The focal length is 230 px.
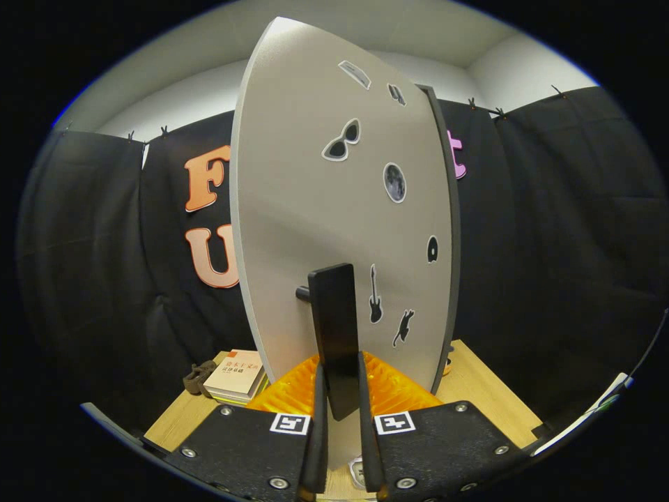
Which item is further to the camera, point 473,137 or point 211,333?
point 211,333

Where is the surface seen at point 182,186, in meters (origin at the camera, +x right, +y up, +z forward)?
(-0.670, 0.332, 0.805)

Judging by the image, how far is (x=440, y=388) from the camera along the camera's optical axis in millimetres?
529

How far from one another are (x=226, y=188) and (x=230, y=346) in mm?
783

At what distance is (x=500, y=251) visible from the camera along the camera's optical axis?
2.547 feet

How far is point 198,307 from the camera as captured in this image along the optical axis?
871 millimetres

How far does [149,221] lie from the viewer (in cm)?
80.4

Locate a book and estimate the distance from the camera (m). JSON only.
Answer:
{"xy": [235, 376], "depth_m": 0.533}

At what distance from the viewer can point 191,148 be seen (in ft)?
2.577

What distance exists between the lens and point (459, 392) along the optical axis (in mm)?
475

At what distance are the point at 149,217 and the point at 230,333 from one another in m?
0.736

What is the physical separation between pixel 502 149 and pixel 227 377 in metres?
1.438

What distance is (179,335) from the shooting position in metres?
0.851

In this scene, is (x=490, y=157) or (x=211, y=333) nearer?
(x=490, y=157)

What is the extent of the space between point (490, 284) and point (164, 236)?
4.786 feet

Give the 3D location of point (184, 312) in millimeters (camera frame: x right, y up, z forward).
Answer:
(-703, -318, 860)

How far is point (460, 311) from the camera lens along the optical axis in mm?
839

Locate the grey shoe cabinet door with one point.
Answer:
(315,195)
